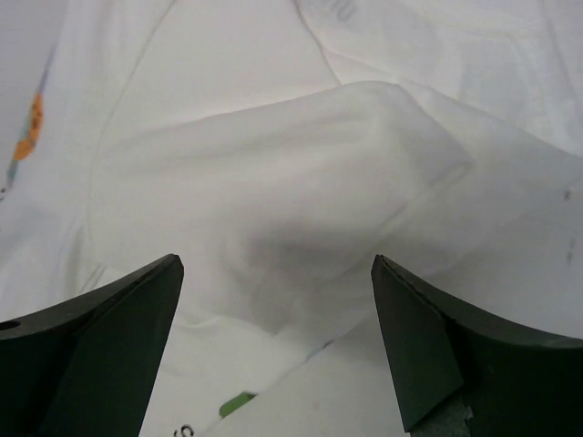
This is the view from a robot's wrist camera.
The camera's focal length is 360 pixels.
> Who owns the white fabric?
The photo can't show who owns it.
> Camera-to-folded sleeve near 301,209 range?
It's roughly 22.1 centimetres from the lens.
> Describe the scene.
Two black gripper fingers reach in from the bottom corners over white, wrinkled fabric. A piece of the fabric lies folded across the middle. Small colored markings, including orange and green ones, show near the edges of the view.
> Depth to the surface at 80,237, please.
Approximately 29.0 centimetres.
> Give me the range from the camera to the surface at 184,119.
It's 23.4 centimetres away.
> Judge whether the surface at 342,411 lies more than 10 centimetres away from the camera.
Yes
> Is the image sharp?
No, it's soft and slightly blurry.
